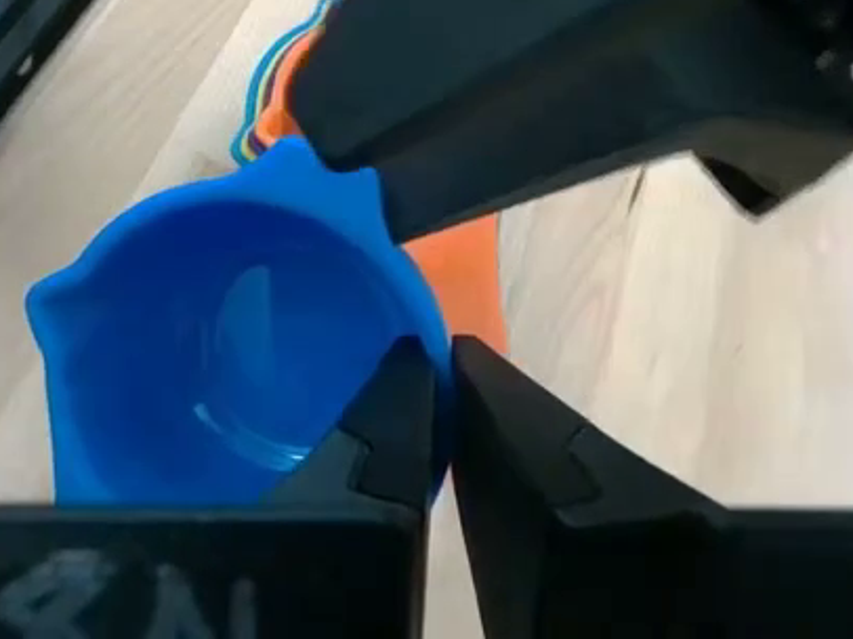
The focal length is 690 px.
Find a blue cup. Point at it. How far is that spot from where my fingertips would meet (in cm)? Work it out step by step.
Where the fingertips would meet: pixel (440, 377), depth ≈ 10.9 cm
Blue cup: pixel (234, 303), depth ≈ 12.2 cm
Ahead = object depth - fingertip depth = 12.2 - 10.9 = 1.3 cm
Right of the fingertips ≈ -3.5 cm
Down from the fingertips ≈ -1.1 cm
Total distance = √(ahead² + right² + down²) = √(1.3² + (-3.5)² + (-1.1)²) = 3.9 cm
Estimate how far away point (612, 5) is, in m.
0.063
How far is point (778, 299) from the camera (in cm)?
30.5
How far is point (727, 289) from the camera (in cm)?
29.7
